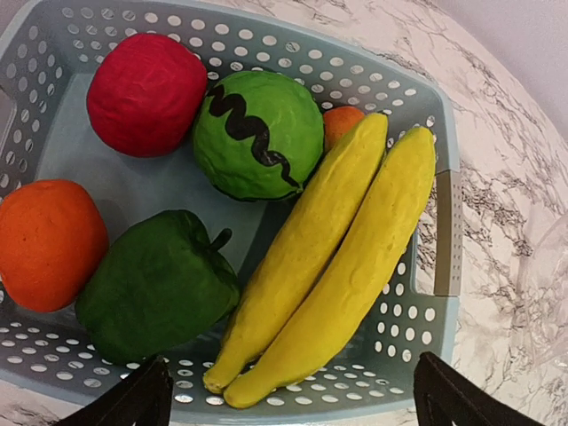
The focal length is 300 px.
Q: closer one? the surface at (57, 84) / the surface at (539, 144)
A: the surface at (57, 84)
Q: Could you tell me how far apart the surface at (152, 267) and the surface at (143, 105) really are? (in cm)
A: about 8.0 centimeters
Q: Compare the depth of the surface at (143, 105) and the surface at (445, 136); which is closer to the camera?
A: the surface at (143, 105)
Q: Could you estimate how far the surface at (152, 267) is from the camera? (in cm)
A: about 12.5 centimeters
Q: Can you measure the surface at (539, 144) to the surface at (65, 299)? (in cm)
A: about 62.9 centimeters
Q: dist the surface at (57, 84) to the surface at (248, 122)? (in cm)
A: about 16.3 centimeters
